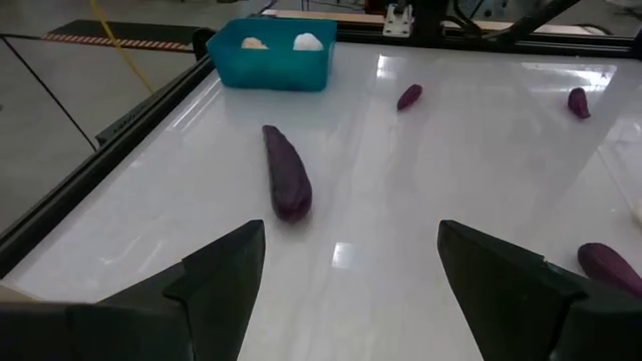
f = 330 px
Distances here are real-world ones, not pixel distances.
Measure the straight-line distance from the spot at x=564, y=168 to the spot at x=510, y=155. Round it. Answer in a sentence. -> The 3D distance between the spot at x=564, y=168 and the spot at x=510, y=155 comes to 6 cm.
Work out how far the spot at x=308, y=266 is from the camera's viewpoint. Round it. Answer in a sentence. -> From where the picture was taken, the spot at x=308, y=266 is about 29 cm away.
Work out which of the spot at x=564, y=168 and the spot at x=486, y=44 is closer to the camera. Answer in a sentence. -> In the depth comparison of the spot at x=564, y=168 and the spot at x=486, y=44, the closer one is the spot at x=564, y=168.
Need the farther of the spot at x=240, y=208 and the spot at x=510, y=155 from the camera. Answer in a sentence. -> In terms of distance to the camera, between the spot at x=240, y=208 and the spot at x=510, y=155 the larger belongs to the spot at x=510, y=155.
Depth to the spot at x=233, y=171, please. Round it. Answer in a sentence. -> Seen from the camera, the spot at x=233, y=171 lies at a depth of 38 cm.
